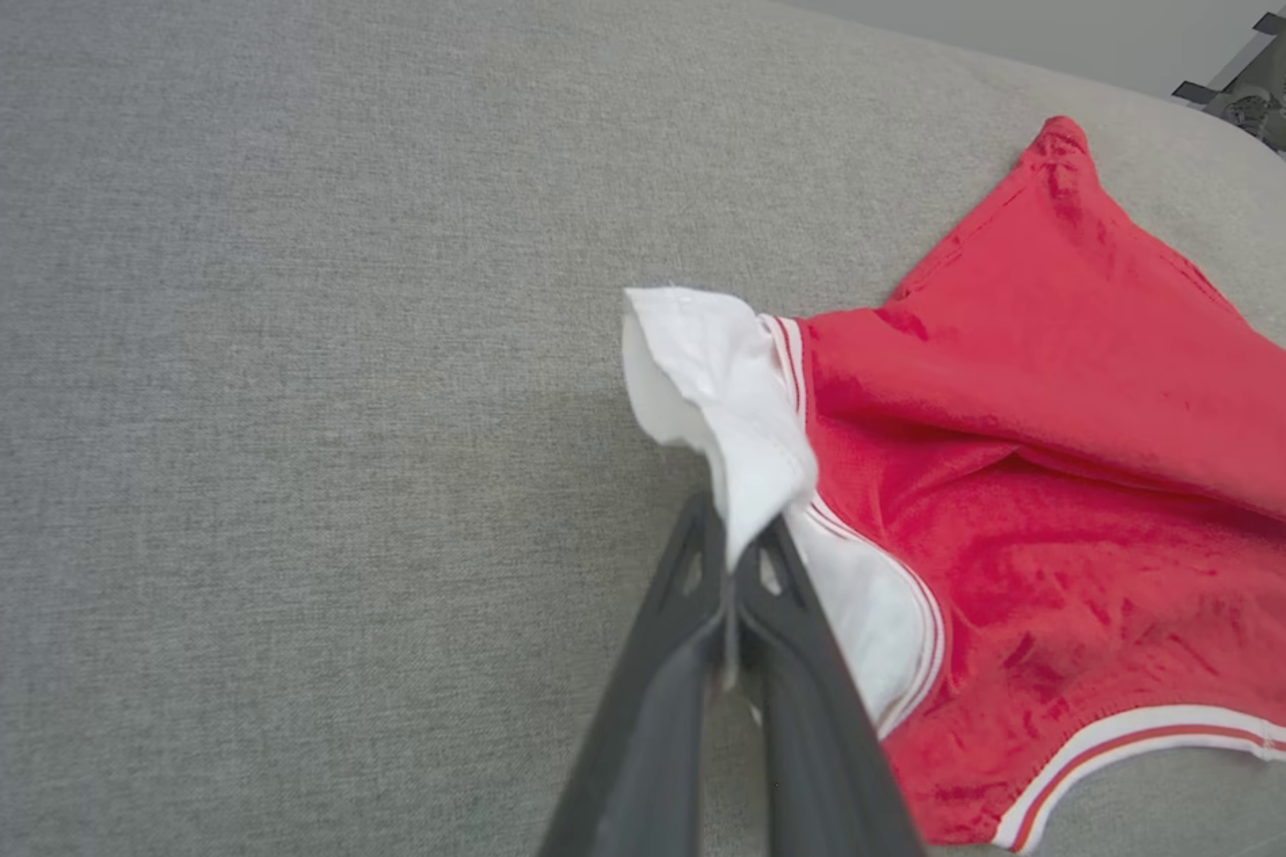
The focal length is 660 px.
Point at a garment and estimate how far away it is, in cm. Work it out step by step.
Location: (1117, 517)
Endpoints: (933, 251), (1284, 760)
Apparent size = sqrt((1284 - 933)^2 + (760 - 251)^2) = 618 px
Physical size: about 25.1 cm
Distance from the camera = focal length * physical size / apparent size = 660 * 25.1 / 618 = 26.8 cm
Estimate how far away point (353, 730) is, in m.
0.165
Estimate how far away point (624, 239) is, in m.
0.251
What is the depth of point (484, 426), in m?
0.204
